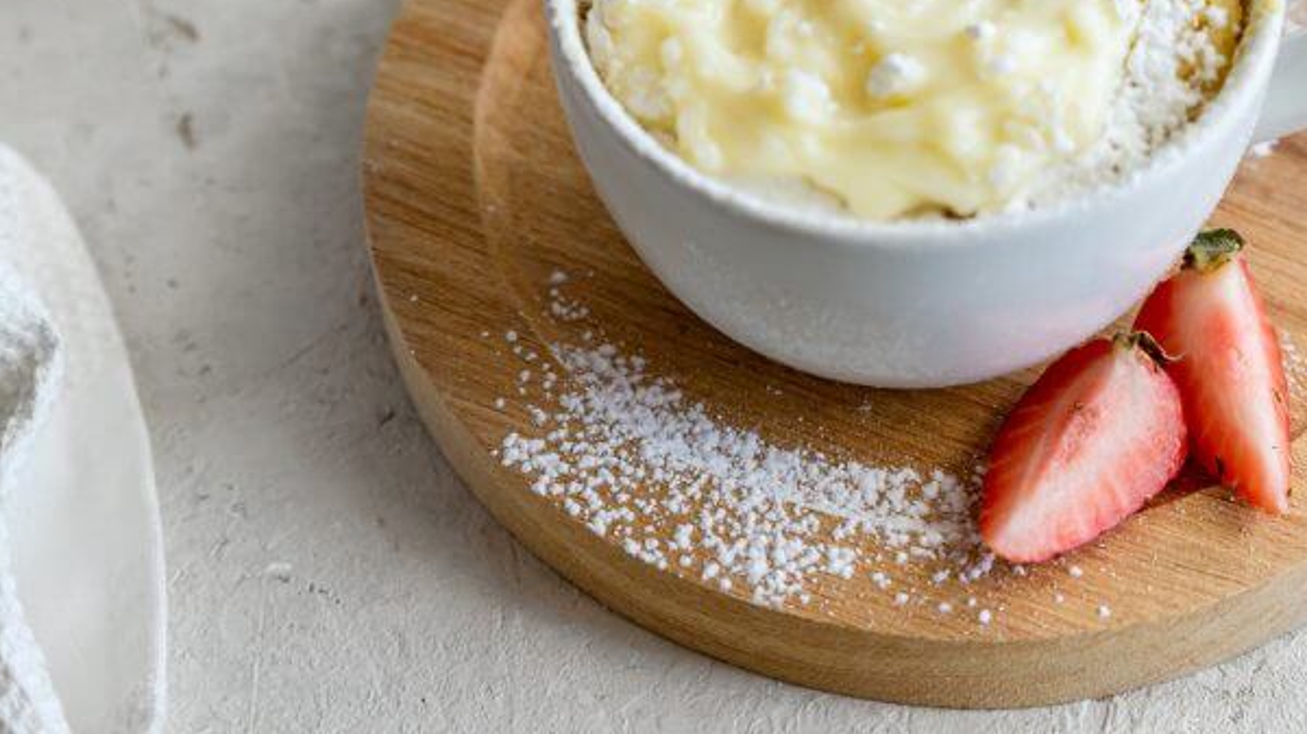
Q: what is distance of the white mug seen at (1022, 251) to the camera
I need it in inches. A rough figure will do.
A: It's about 15 inches away.
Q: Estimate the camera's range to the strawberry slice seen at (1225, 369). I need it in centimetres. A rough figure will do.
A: Close to 43 centimetres.
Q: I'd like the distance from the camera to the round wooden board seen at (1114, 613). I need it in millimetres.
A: Around 409 millimetres.
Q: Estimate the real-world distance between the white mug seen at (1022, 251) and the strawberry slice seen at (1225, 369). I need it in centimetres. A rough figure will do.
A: Around 5 centimetres, point to point.
